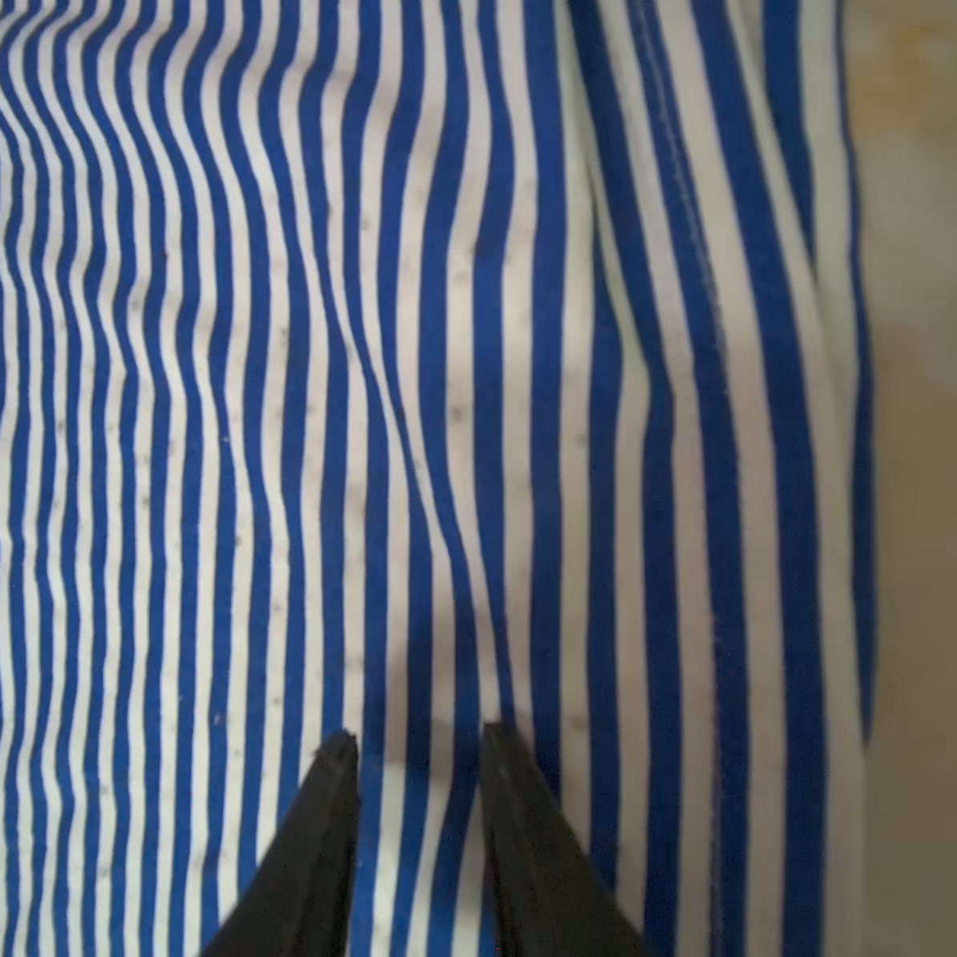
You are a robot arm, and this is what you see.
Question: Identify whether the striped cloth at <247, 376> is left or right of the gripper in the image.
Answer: Left.

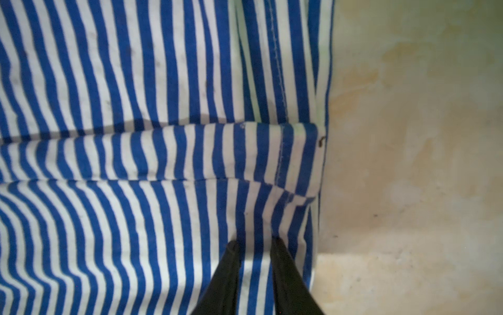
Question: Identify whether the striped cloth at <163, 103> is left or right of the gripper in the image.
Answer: Left.

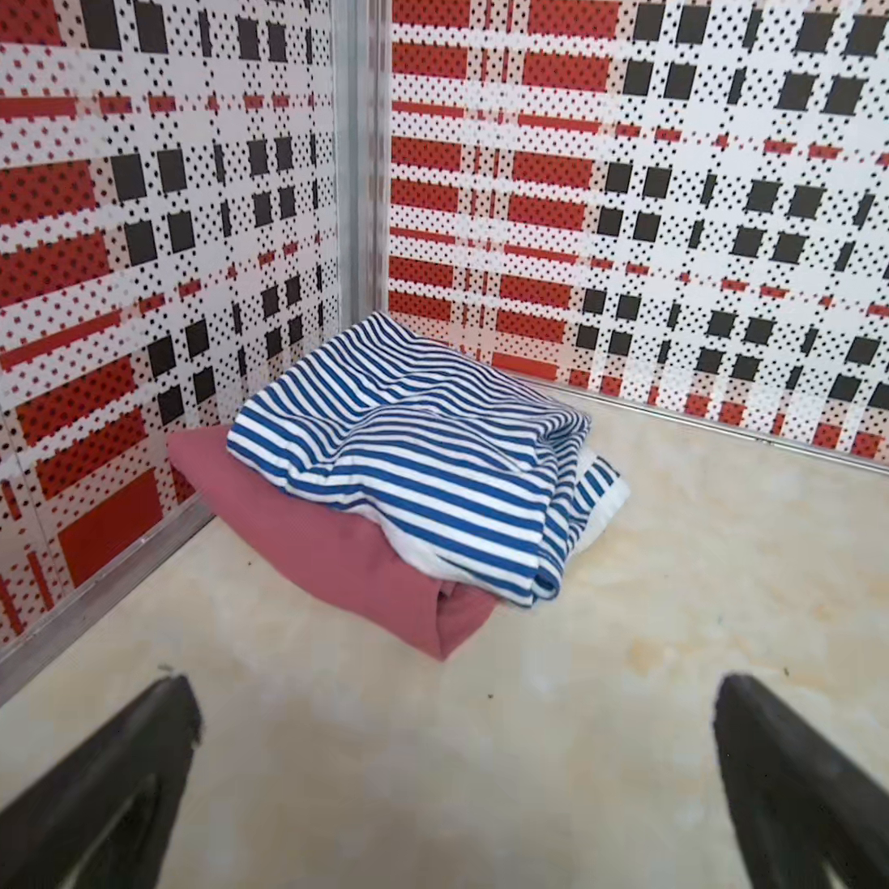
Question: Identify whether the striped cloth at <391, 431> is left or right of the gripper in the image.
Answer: Left.

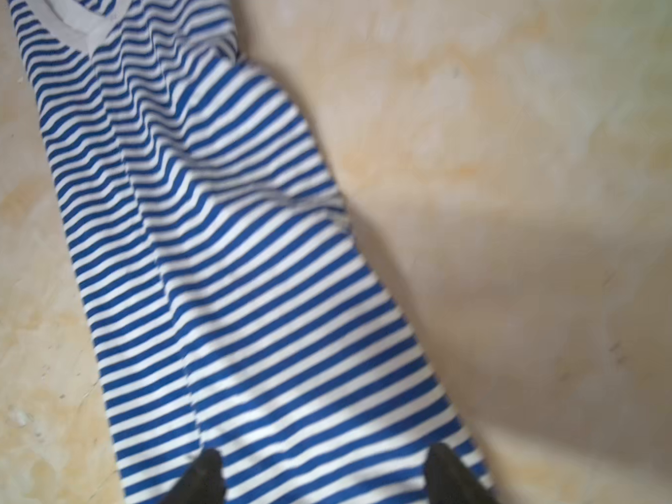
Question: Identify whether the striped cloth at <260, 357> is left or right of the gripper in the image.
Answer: Left.

